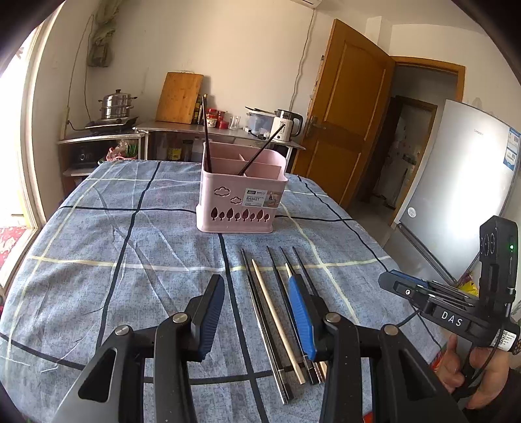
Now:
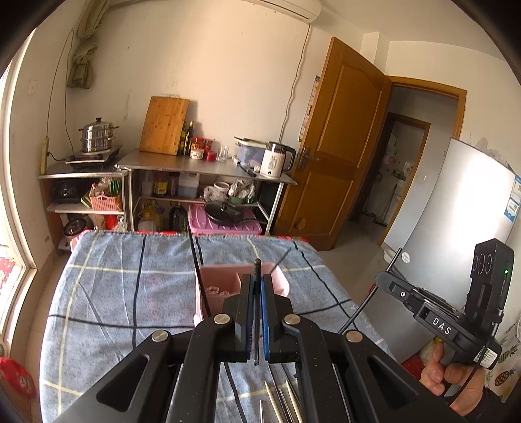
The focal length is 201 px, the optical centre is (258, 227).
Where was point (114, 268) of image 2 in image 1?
[128, 178]
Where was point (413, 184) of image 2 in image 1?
[422, 165]
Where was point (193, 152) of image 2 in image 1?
[206, 120]
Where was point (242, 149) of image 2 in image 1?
[252, 118]
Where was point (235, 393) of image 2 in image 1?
[226, 265]
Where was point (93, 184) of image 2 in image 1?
[111, 149]
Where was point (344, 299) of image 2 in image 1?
[348, 218]
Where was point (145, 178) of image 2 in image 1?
[160, 144]
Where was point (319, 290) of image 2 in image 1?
[321, 208]
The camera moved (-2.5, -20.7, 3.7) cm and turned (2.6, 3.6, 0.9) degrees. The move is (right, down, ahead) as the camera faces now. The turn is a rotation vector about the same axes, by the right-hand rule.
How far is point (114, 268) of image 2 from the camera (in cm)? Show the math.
Match in image 1: (128, 178)
Lens distortion: too large to triangulate
Estimated depth: about 39.0 cm
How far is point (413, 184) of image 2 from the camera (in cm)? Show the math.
Match in image 1: (422, 165)
Lens distortion: too large to triangulate
Estimated depth: about 208.1 cm
